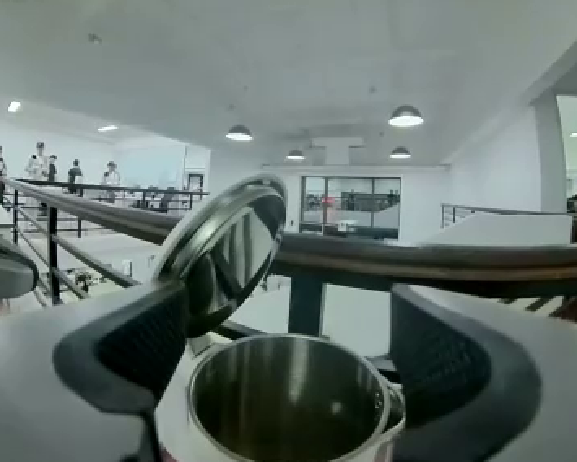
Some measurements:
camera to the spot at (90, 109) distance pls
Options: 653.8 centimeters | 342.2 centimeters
342.2 centimeters

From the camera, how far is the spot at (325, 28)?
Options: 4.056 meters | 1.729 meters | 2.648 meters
2.648 meters

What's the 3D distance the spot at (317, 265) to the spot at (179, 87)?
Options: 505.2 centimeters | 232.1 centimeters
505.2 centimeters

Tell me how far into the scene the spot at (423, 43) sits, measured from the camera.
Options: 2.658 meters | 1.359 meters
2.658 meters

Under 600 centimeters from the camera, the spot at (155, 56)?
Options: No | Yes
Yes

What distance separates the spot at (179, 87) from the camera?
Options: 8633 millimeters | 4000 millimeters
4000 millimeters

